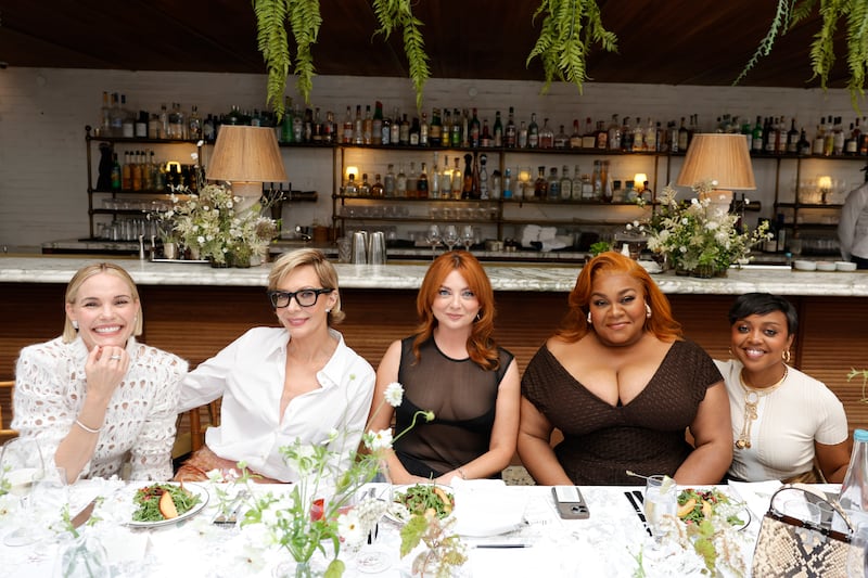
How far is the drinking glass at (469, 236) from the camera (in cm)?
625.0
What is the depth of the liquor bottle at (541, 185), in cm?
650.8
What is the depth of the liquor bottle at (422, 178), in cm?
646.5
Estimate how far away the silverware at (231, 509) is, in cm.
156.8
